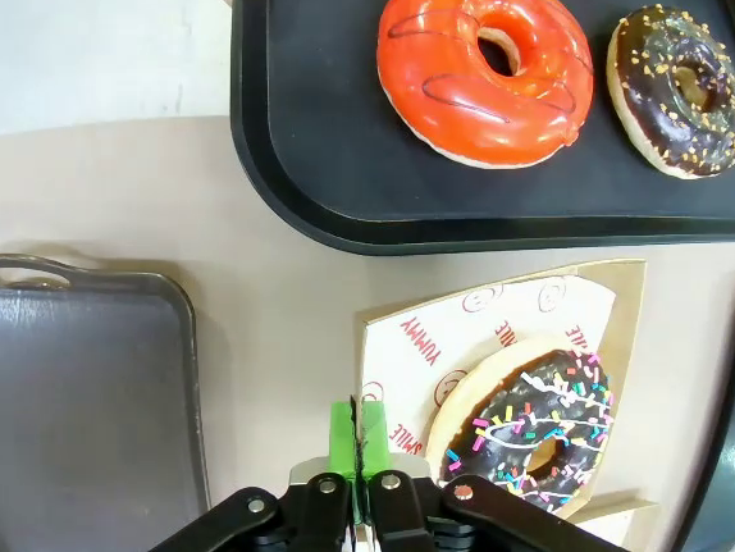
**Question:** Distance between the surface at (672,295) and the surface at (128,41) please
(A) 26.0 cm
(B) 88.7 cm
(C) 48.0 cm
**Answer:** (C)

**Question:** The surface at (128,41) or the surface at (672,295): which one is farther away from the camera?
(A) the surface at (128,41)
(B) the surface at (672,295)
**Answer:** (B)

**Question:** depth from camera for the surface at (288,242)
(A) 20.3 cm
(B) 30.7 cm
**Answer:** (B)

